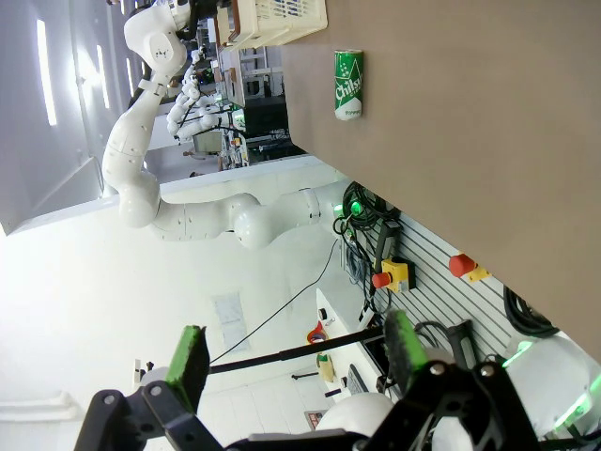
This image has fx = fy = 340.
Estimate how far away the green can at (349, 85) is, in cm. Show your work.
Physical span: about 5.1 cm
Edges: (334, 85), (362, 85)
Span in pixels = 362 - 334 = 28 px
Depth = focal length * physical span / span in pixels = 340 * 5.1 / 28 = 61.9 cm
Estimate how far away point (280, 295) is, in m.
2.31
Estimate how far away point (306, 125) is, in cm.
94.0
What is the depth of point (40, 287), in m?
1.75
